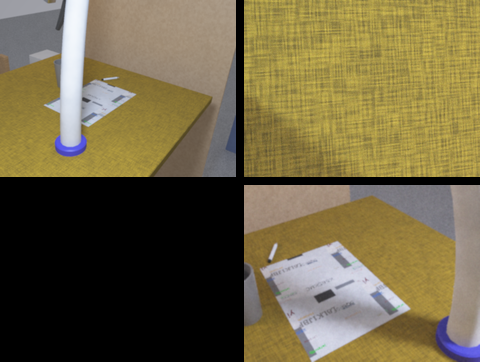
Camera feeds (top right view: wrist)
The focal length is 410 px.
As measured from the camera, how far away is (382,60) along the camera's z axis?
13.95 inches

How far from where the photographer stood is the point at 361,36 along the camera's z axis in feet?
1.139

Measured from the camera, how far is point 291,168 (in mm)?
341

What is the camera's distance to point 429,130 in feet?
1.221

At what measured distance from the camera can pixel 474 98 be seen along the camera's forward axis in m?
0.382

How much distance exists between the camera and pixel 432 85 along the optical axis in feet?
1.212

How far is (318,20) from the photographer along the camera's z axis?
33.6 cm
